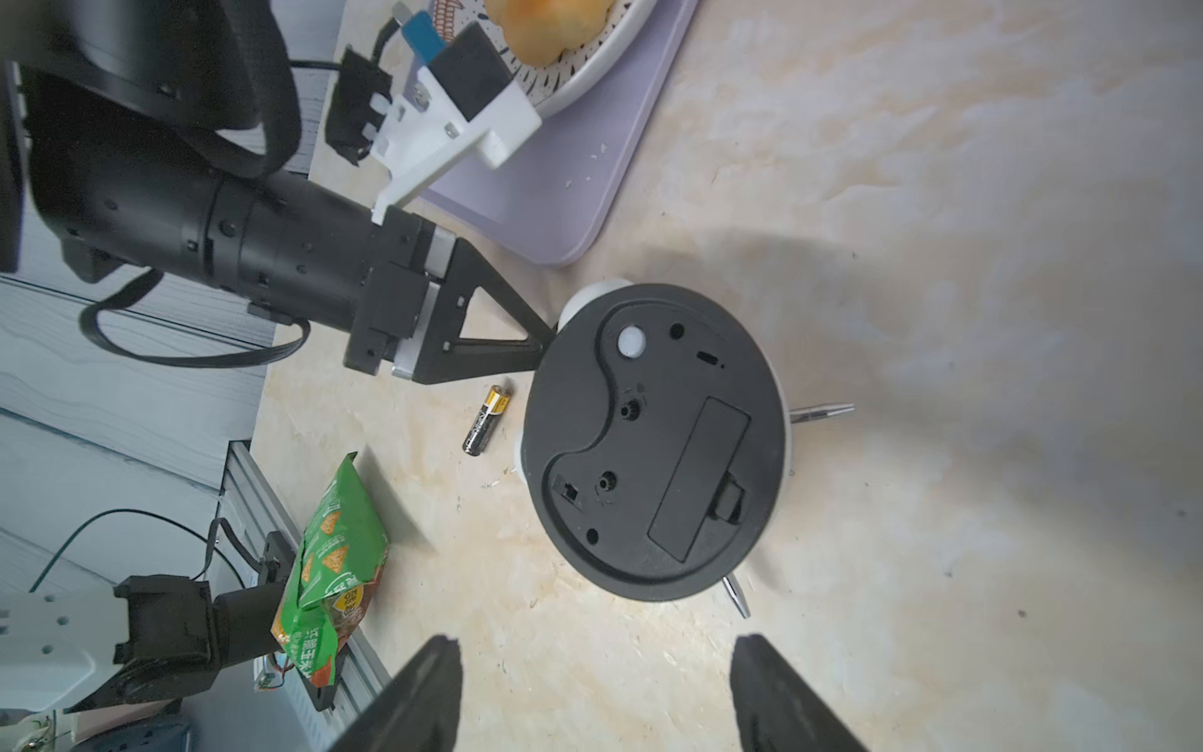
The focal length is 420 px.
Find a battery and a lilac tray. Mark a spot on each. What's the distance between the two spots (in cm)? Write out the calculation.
Battery: pixel (495, 405), depth ~ 27.8 cm
Lilac tray: pixel (536, 205), depth ~ 27.5 cm
Difference across the image ~ 12.5 cm
Depth difference = 27.8 - 27.5 = 0.3 cm
Distance = sqrt(difference across the image**2 + depth difference**2) = sqrt(12.5**2 + 0.3**2) = 12.5 cm
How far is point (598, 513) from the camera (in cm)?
17.2
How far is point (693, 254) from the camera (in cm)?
21.4
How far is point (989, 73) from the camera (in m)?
0.150
